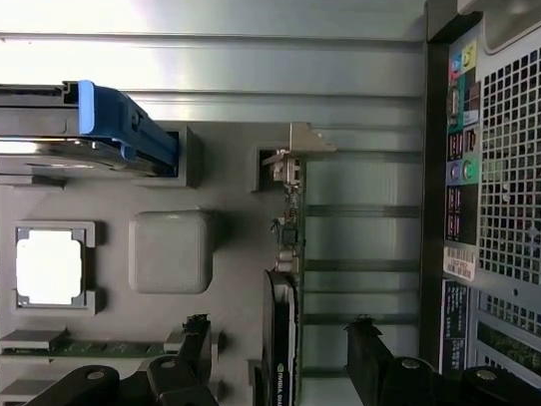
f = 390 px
How much distance lies between point column 105, row 342 and point column 399, row 48, point to point? I need it in cm. A rough figure will do. Answer in JSON. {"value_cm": 30}
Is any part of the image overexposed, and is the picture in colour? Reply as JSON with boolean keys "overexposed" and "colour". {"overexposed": true, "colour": true}
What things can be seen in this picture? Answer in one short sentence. A square chip, a green circuit board, a card with a metal bracket, a blue-ended part, a computer case with ports and black gripper parts are in view.
I want to know how far the gpu @ column 283, row 270 is from the camera. I need it in cm. A rough figure will do. Answer in JSON. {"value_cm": 21}
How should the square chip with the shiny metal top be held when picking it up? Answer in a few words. By its edges, gently
From the memory stick @ column 88, row 347, how far is the gpu @ column 283, row 270? I need it in cm. A rough figure will do. Answer in JSON. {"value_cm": 15}
Distance of the memory stick @ column 88, row 347 from the lens? I need it in cm. A rough figure will do. Answer in JSON. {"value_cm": 26}
